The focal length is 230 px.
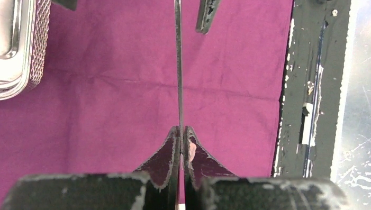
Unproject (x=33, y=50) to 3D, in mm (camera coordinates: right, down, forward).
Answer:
(-150, -54, 223)

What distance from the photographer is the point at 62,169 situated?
29.1 cm

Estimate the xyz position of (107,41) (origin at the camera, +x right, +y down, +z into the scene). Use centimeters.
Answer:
(-10.0, -8.2, 29.3)

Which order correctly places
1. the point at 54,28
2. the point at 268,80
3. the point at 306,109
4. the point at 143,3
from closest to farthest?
the point at 54,28 → the point at 143,3 → the point at 268,80 → the point at 306,109

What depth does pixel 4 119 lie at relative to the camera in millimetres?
271

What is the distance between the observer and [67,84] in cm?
28.4

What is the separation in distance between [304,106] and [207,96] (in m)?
0.17

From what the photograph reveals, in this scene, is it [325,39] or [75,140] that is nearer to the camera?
[75,140]

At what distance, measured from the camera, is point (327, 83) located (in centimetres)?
38.5

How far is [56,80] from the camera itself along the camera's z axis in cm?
28.1

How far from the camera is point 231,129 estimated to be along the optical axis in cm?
34.6

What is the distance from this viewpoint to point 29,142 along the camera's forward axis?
10.98 inches

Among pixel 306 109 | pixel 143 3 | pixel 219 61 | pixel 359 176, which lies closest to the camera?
pixel 143 3

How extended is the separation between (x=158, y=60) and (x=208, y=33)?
82 millimetres

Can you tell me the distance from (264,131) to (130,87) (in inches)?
8.41

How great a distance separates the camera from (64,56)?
0.922 ft

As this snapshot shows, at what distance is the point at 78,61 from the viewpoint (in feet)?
0.94

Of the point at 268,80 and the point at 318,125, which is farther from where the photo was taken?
the point at 318,125

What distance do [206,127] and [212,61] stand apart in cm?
9.6

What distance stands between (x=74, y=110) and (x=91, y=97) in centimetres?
2.5

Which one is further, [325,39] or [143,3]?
[325,39]

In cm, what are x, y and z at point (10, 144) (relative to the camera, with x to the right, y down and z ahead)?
(-21.2, 4.7, 27.4)

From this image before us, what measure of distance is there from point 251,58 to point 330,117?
18.2 centimetres
